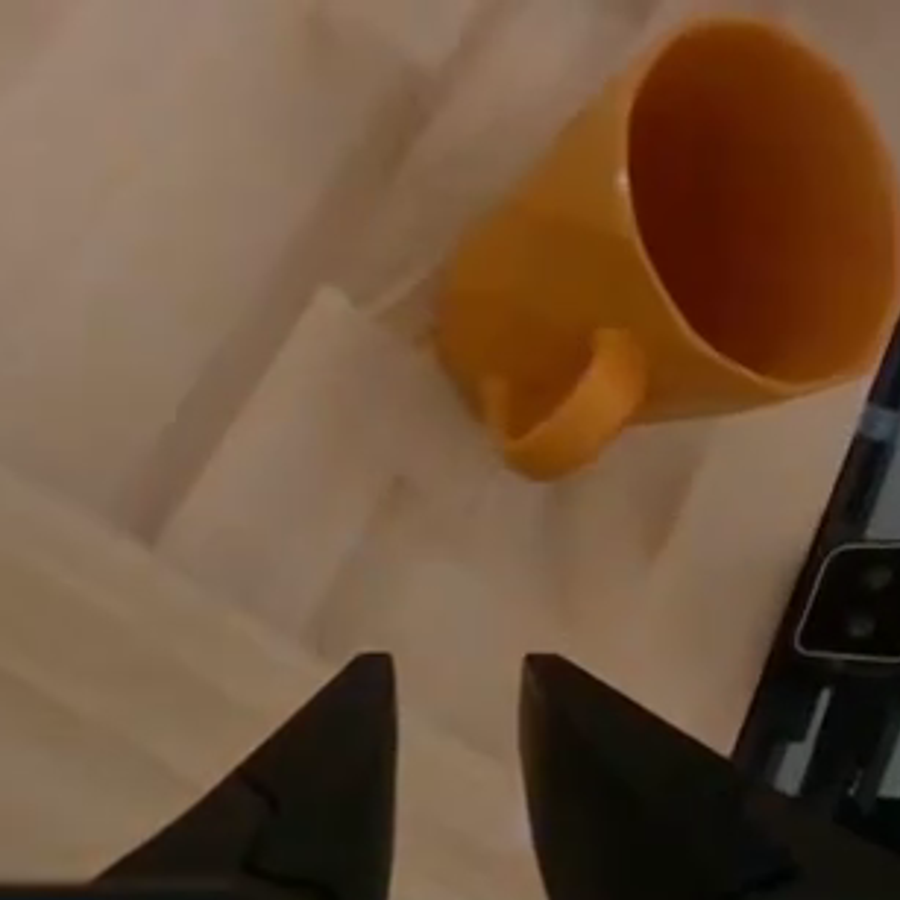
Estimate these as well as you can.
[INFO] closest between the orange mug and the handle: the handle
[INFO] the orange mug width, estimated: 76 millimetres
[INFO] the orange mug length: 120 millimetres
